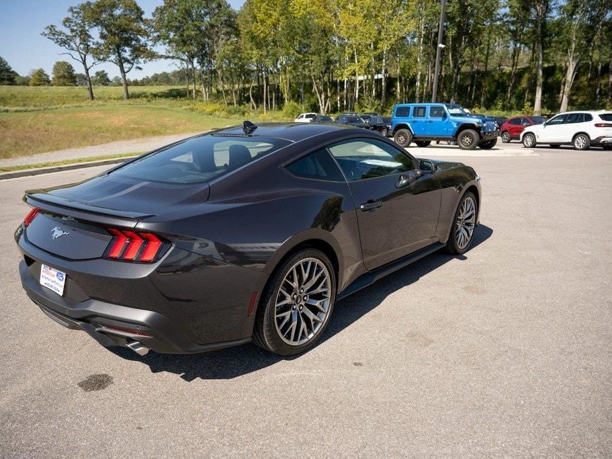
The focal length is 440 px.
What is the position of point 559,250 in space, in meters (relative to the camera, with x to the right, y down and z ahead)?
(2.98, 0.25, 5.22)

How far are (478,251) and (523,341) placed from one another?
2179 millimetres

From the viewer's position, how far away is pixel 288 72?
5227 cm

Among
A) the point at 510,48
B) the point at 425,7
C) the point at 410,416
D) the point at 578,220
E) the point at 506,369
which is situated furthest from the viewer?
the point at 510,48

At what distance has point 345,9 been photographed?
133 feet

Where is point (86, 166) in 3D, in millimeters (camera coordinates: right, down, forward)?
(-7196, -2067, 14404)

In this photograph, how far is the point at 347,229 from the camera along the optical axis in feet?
10.5

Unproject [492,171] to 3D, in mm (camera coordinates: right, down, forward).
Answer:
(5095, -1600, 12122)

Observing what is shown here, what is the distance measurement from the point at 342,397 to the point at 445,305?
1.57 meters

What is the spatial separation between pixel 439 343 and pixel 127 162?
2.86 meters

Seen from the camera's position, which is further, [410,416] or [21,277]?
[21,277]

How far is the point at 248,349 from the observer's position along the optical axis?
310 cm

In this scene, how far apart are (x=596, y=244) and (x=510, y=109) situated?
46991mm

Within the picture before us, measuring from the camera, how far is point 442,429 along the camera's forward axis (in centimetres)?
226

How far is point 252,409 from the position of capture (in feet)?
8.00

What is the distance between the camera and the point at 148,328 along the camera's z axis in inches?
89.5

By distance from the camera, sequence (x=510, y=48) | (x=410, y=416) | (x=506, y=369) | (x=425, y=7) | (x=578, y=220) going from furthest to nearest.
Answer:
(x=510, y=48) > (x=425, y=7) > (x=578, y=220) > (x=506, y=369) > (x=410, y=416)

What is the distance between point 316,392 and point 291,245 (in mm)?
879

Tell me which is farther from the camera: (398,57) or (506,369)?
(398,57)

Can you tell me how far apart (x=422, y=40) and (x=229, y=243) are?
46199mm

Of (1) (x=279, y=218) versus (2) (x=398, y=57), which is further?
(2) (x=398, y=57)

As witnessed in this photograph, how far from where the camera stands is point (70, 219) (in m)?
2.50

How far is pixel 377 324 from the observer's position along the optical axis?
11.1ft
